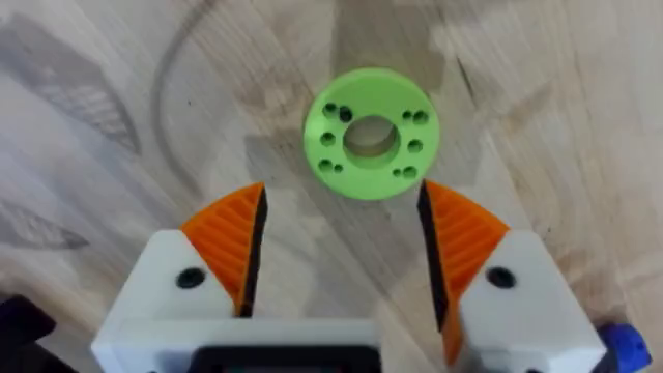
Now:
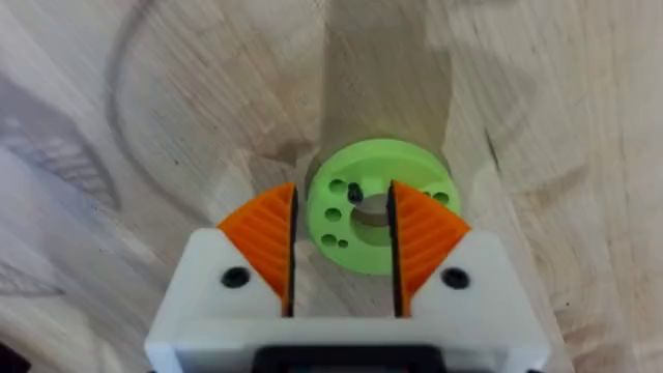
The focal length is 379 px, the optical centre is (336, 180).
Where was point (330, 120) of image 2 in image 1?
[322, 54]
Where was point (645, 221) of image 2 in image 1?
[609, 138]
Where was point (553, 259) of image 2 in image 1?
[531, 182]
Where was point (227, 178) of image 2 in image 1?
[234, 116]
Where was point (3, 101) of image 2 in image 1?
[40, 51]
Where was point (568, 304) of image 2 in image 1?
[549, 230]
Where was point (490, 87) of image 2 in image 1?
[456, 15]
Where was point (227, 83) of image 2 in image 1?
[231, 24]
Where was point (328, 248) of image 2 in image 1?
[326, 174]
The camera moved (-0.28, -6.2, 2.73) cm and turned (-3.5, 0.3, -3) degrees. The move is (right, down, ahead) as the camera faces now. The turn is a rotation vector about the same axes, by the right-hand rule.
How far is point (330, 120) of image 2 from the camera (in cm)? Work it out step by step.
Same point in image 1: (322, 54)
Lens distortion: small
With the camera's turn undone = (322, 54) rotated by (3.5, -0.3, 3) degrees = (327, 27)
Disparity in y = 27 - 120 = -93 px
Pixels from centre = 27 - 180 = -153 px
Depth = (focal length * move down - pixels from centre * move ahead) / disparity = (379 * (-6.2) - (-153) * 2.73) / (-93) = (-2349.8 - (-417.69)) / (-93) = -1932.11 / (-93) = 20.8 cm
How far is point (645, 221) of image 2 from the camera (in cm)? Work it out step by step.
Same point in image 1: (609, 138)
Lens distortion: small
With the camera's turn undone = (609, 138) rotated by (3.5, -0.3, 3) degrees = (610, 129)
Disparity in y = 129 - 221 = -92 px
Pixels from centre = 129 - 180 = -51 px
Depth = (focal length * move down - pixels from centre * move ahead) / disparity = (379 * (-6.2) - (-51) * 2.73) / (-92) = (-2349.8 - (-139.23)) / (-92) = -2210.57 / (-92) = 24.0 cm
